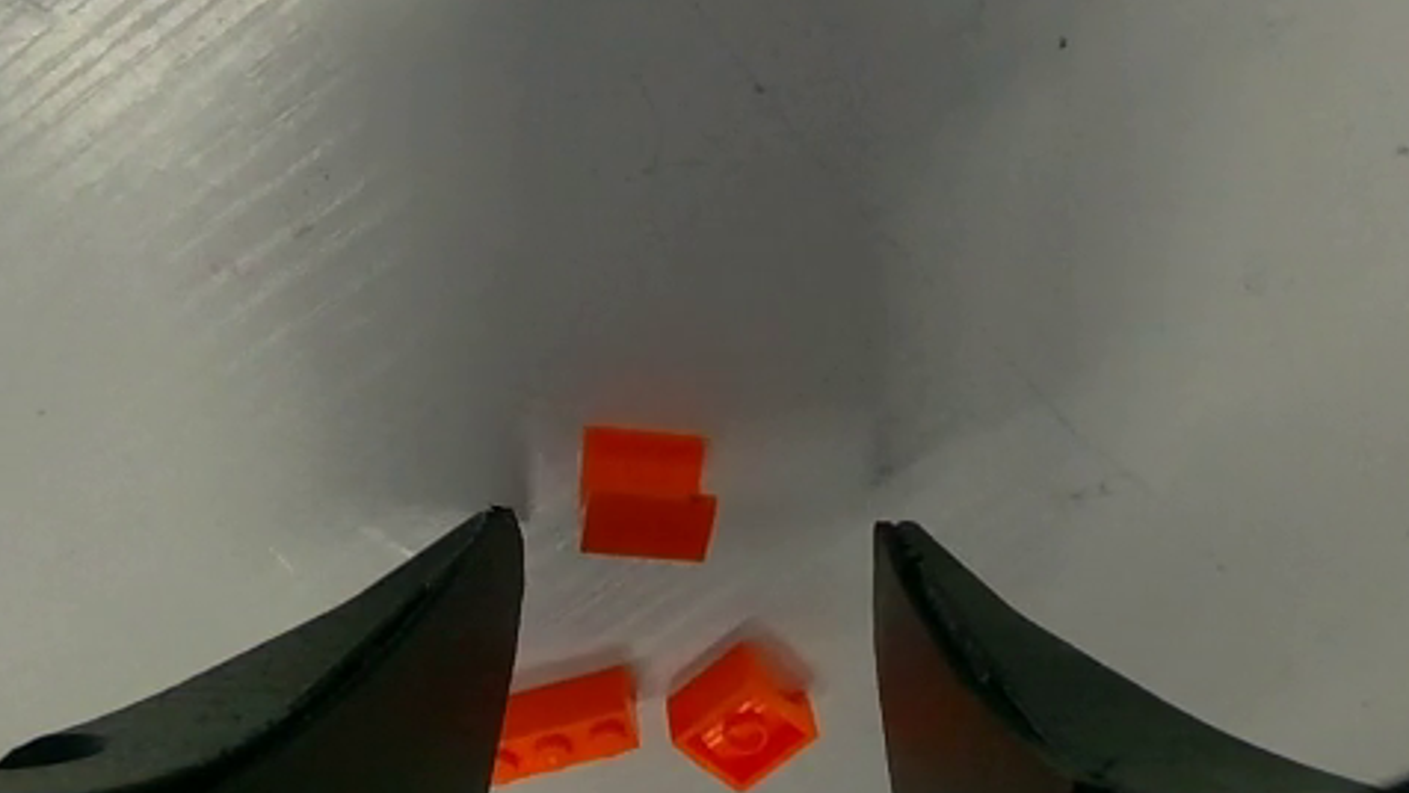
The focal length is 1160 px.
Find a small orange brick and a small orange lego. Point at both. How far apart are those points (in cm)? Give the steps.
Small orange brick: pixel (575, 720), depth ~ 16.7 cm
Small orange lego: pixel (738, 717), depth ~ 17.0 cm
Gap across the image ~ 2.3 cm
Depth gap = 17.0 - 16.7 = 0.3 cm
Straight-line distance = sqrt(gap across the image**2 + depth gap**2) = sqrt(2.3**2 + 0.3**2) = 2.3 cm
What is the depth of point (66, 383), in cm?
13.9
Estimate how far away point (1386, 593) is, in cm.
18.6
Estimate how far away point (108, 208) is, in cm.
13.0
